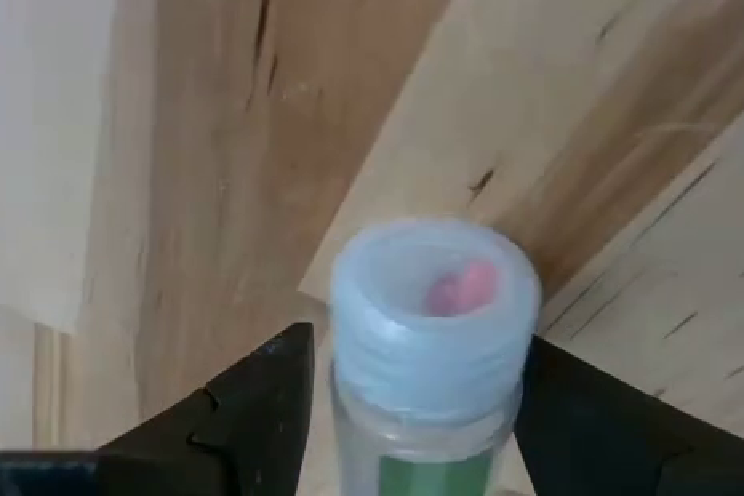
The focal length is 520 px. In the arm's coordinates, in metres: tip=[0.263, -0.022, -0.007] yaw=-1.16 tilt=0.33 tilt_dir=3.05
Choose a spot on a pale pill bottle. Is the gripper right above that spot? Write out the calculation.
Pale pill bottle: pixel (431, 352)
Going straight down, the gripper lands at: (416, 354)
Gap right in the image: about 0.003 m
Gap up in the image: about 0.022 m
Image right, in the arm's axes = (cos(yaw), sin(yaw)) = (cos(-1.16), sin(-1.16)) = (0.399, -0.917)
Image up, in the arm's axes = (-sin(yaw), cos(yaw)) = (0.917, 0.399)
Move = gap right * image right + gap up * image up = 0.003 * (0.399, -0.917) + 0.022 * (0.917, 0.399) = (0.021, 0.006) m
Target = tip + move = (0.263, -0.022) + (0.021, 0.006) = (0.284, -0.016) m
Distance to move = sqrt(0.021^2 + 0.006^2) = 0.022 m
Lined up (within 0.02 m)? 0.022 >= 0.02, so no
